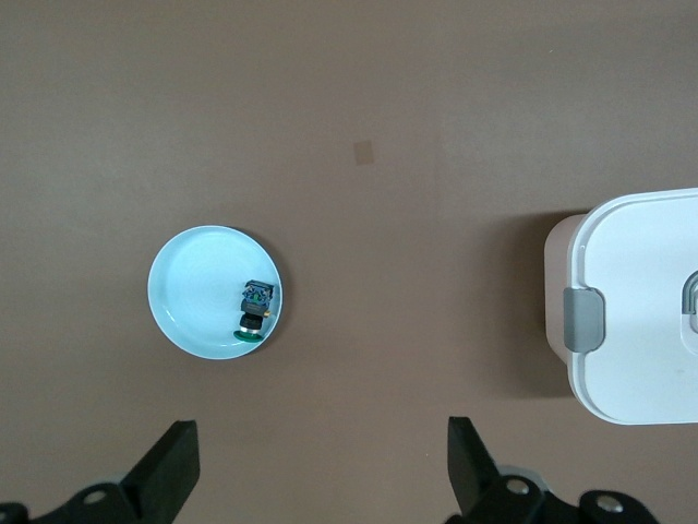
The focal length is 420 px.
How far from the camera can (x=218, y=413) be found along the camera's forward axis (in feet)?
2.004

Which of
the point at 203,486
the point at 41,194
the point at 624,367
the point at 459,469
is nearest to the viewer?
the point at 459,469

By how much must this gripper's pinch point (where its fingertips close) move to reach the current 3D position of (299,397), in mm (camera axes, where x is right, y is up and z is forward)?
(-65, -125, 438)

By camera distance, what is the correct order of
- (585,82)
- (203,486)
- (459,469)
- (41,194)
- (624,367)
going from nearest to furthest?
(459,469) → (624,367) → (585,82) → (41,194) → (203,486)

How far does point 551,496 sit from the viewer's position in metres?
0.105

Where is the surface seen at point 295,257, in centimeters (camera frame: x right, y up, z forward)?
(-7.8, 1.3, 57.5)

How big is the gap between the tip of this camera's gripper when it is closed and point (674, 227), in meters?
0.405

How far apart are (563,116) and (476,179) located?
0.134 metres

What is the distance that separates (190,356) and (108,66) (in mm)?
406

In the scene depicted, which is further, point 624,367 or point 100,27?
point 100,27

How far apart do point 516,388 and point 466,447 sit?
0.511 m

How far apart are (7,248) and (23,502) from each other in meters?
0.391

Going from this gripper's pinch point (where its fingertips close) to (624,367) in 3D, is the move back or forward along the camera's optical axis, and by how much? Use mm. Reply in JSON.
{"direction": "forward", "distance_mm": 253}

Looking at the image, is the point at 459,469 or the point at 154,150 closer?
the point at 459,469

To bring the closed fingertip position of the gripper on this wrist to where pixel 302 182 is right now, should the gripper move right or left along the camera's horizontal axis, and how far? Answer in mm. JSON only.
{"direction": "left", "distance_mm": 56}

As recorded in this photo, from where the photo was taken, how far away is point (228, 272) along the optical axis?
0.579 metres

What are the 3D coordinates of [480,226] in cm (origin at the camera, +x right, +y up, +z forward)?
(16.9, 5.3, 55.7)

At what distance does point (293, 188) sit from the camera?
1.844 feet

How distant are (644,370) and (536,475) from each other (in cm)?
27.1

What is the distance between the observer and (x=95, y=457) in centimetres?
63.0

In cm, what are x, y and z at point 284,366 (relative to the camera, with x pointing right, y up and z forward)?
(-9.6, -14.0, 59.6)

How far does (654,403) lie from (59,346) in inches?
29.65

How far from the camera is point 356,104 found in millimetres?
544

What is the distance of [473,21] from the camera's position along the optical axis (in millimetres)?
524

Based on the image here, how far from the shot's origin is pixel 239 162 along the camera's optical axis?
1.840ft

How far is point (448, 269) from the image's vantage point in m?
0.567

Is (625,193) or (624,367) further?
(625,193)
